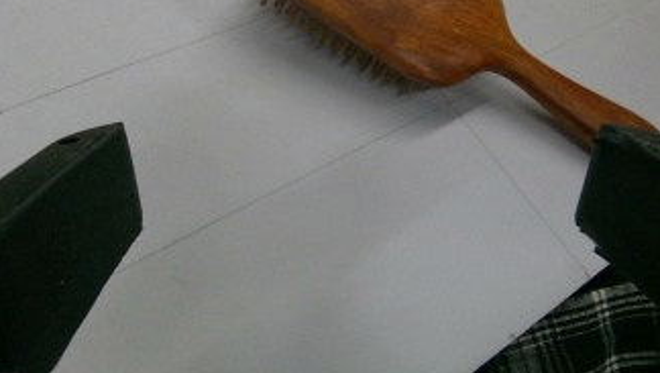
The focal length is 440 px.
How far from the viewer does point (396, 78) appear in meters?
0.236

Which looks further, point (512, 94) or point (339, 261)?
point (512, 94)

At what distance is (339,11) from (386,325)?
0.137 metres

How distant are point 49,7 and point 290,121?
0.138 metres

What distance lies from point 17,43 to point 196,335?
0.547ft

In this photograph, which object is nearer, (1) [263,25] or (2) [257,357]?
(2) [257,357]

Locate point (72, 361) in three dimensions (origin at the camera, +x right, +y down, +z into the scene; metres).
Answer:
(-0.094, 0.064, 0.160)

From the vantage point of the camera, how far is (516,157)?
226 mm

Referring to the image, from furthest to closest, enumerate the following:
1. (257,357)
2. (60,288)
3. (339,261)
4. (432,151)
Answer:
(432,151)
(339,261)
(257,357)
(60,288)

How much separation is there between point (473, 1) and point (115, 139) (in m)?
0.187

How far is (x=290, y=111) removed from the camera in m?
0.218

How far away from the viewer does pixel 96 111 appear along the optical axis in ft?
0.666

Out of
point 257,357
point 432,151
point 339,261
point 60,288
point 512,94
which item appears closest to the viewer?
point 60,288

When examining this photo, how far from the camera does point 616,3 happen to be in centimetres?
28.6

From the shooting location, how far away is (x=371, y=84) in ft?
0.761

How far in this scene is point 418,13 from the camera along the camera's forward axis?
0.657ft

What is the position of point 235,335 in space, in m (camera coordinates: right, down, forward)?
(-0.037, 0.058, 0.172)

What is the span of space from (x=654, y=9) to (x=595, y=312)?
0.703 ft

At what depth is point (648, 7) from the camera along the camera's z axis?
0.288 meters

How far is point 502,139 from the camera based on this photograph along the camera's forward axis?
22.9 centimetres

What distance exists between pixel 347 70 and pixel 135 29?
0.364 feet

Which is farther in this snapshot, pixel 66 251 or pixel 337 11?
pixel 337 11

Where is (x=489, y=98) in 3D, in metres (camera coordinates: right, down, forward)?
(0.087, -0.048, 0.239)
